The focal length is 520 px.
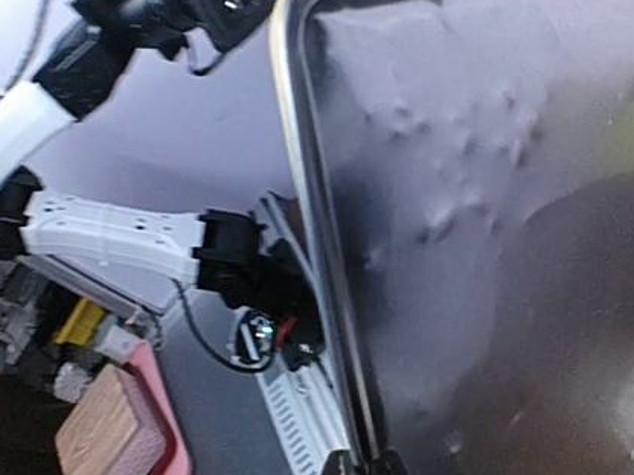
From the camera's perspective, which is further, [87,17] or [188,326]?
[188,326]

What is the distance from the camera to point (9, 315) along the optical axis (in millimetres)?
1214

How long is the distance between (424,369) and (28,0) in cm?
66.3

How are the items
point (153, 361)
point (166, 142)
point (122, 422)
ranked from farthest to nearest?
point (153, 361), point (166, 142), point (122, 422)

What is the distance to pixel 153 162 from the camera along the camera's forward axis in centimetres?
70.8

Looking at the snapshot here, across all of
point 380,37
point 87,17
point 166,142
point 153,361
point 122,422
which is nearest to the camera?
point 380,37

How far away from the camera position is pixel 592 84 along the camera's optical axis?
3.18 inches

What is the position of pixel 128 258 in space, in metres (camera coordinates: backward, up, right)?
(-0.522, -0.024, -0.198)

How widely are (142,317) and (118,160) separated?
0.273 m

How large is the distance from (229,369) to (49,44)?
0.466 meters

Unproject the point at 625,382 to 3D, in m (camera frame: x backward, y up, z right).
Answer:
(-0.105, -0.036, 0.072)

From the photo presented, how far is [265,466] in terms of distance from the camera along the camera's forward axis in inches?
20.81

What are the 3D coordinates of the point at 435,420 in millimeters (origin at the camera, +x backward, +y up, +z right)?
(-89, -34, 21)

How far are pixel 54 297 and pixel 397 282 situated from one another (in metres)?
1.079

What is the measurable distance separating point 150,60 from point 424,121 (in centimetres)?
63.8

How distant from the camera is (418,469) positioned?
9.1 cm

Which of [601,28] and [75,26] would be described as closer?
[601,28]

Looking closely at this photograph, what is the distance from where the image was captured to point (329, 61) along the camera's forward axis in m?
0.068

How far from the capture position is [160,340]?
804 millimetres

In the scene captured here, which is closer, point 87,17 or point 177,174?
point 87,17

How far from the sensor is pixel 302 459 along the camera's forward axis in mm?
502

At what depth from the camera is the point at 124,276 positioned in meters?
0.792

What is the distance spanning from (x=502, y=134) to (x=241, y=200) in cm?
73.0
